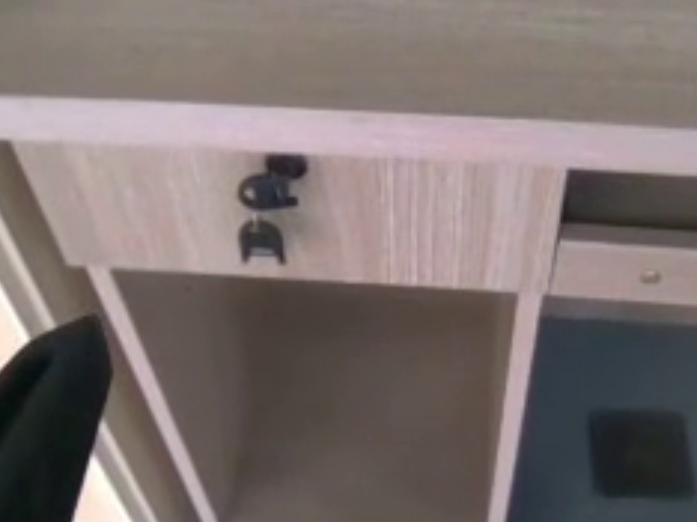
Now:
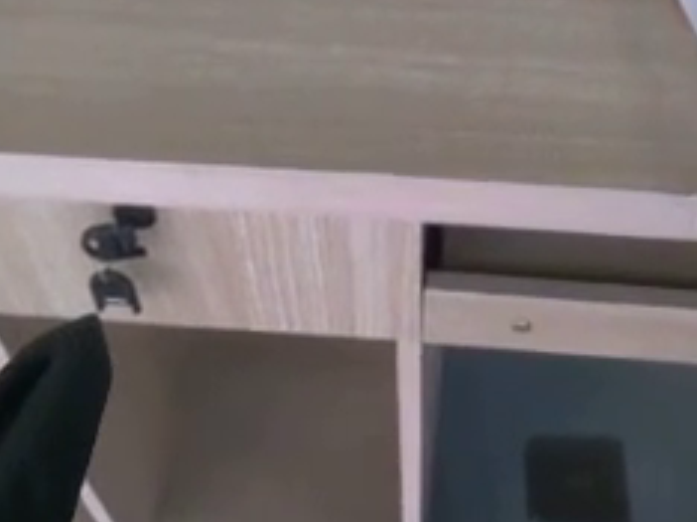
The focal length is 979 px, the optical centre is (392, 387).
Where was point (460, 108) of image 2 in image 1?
[610, 58]
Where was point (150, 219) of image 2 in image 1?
[301, 169]
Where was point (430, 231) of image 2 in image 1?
[572, 180]
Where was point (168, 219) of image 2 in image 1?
[318, 169]
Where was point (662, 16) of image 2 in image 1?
out of view
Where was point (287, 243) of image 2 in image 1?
[431, 193]
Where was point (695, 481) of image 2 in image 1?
out of view
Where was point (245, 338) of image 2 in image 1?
[317, 312]
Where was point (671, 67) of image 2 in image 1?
out of view
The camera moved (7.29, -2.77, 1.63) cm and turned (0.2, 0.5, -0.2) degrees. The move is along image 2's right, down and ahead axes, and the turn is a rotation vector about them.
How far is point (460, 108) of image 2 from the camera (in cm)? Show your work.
Match in image 1: (610, 58)
Lens distortion: small
Corrected for the turn = (610, 58) rotated by (-0.2, -0.5, 0.2) degrees = (602, 63)
Parallax in x = 602 - 460 = 142 px
Pixels from centre = 602 - 392 = 210 px
Depth = (focal length * move right - pixels from centre * move ahead) / parallax = (979 * 7.29 - 210 * 1.63) / 142 = (7136.91 - 342.3) / 142 = 6794.61 / 142 = 47.8 cm
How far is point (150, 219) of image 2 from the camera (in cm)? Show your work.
Match in image 1: (301, 169)
Lens distortion: small
Corrected for the turn = (301, 169) rotated by (-0.2, -0.5, 0.2) degrees = (293, 172)
Parallax in x = 293 - 150 = 143 px
Pixels from centre = 293 - 392 = -99 px
Depth = (focal length * move right - pixels from centre * move ahead) / parallax = (979 * 7.29 - (-99) * 1.63) / 143 = (7136.91 - (-161.37)) / 143 = 7298.28 / 143 = 51.0 cm
